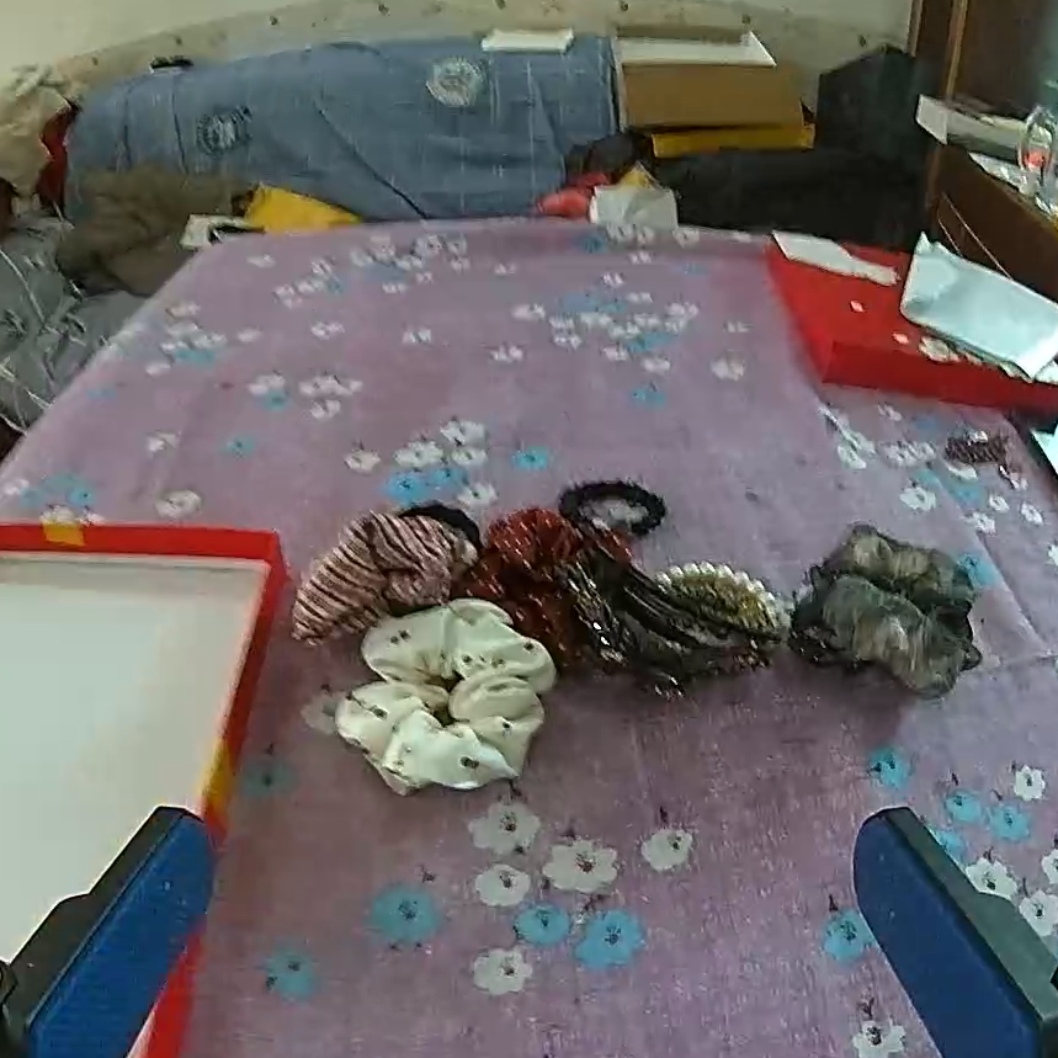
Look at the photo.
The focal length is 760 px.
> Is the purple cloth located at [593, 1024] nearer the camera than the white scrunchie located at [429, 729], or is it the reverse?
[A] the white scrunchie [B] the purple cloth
[B]
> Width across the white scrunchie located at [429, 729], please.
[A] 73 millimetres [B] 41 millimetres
[A]
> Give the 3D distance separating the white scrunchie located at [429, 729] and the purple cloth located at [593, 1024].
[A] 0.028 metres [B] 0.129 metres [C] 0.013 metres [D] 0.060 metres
[B]
